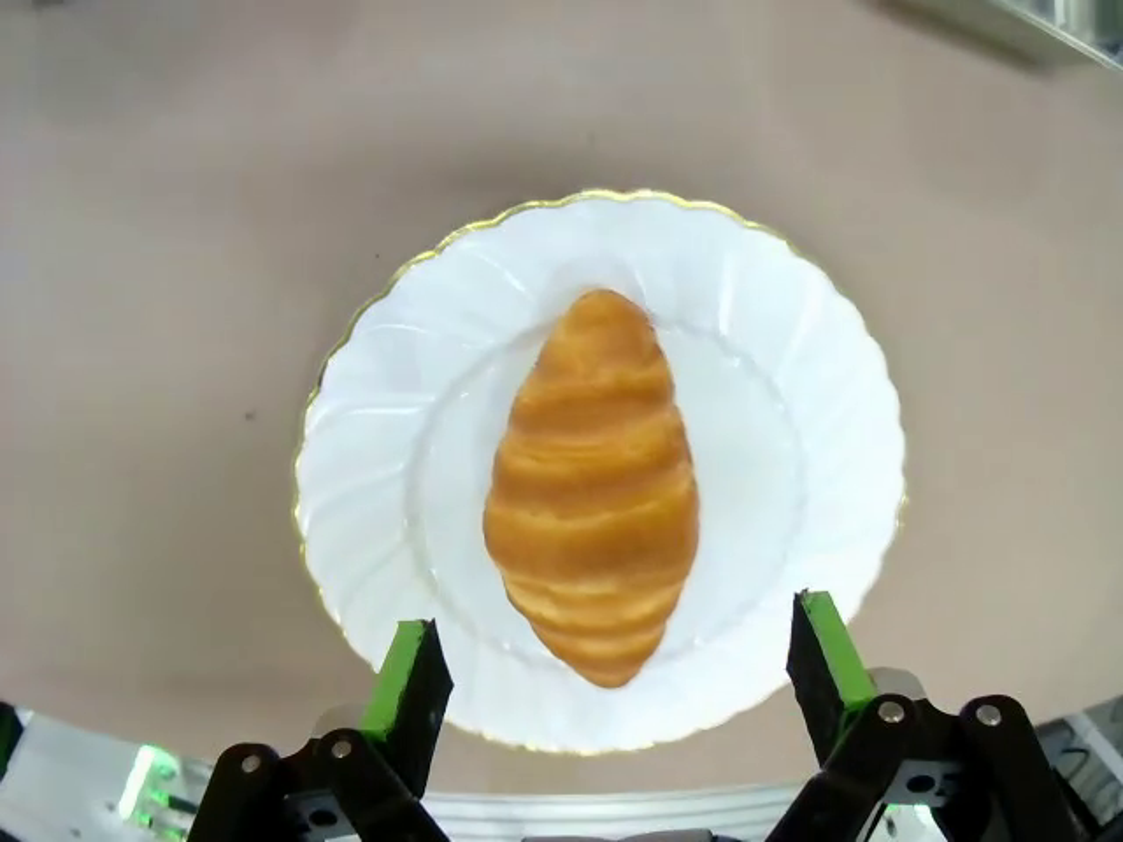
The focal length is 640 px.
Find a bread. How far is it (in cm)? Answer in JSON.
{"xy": [590, 513], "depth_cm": 18.1}
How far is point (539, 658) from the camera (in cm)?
24.1
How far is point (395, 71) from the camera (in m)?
0.172
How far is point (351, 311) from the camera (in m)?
0.197
